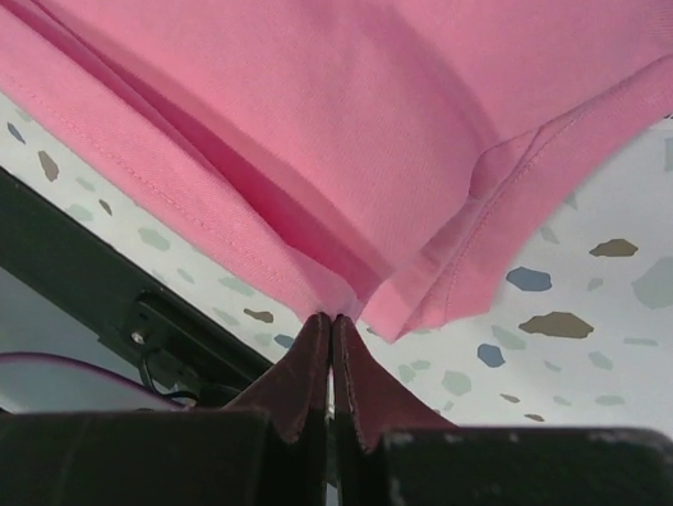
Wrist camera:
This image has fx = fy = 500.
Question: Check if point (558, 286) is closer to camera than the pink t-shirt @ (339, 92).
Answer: No

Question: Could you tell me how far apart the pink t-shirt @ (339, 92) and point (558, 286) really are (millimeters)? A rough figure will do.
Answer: 106 millimetres

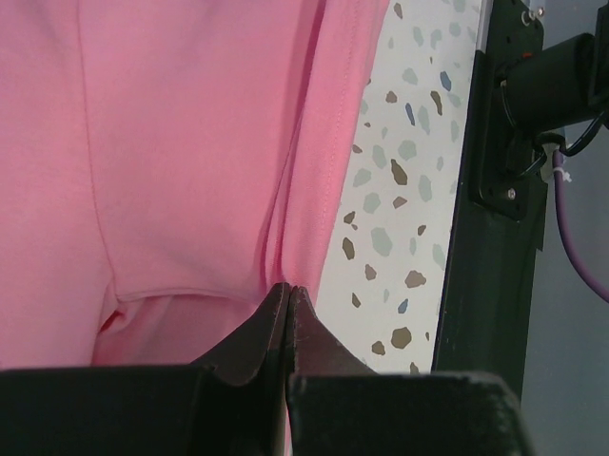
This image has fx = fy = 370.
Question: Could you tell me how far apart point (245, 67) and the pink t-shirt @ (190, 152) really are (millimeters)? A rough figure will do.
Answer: 48 millimetres

